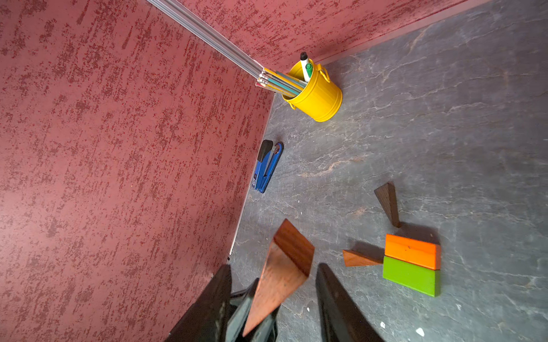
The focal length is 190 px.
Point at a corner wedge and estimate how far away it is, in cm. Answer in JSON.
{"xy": [388, 205], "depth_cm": 30.3}
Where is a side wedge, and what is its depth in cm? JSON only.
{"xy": [359, 258], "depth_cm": 31.4}
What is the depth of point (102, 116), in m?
0.494
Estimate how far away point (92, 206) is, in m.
0.500
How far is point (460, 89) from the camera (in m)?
0.295
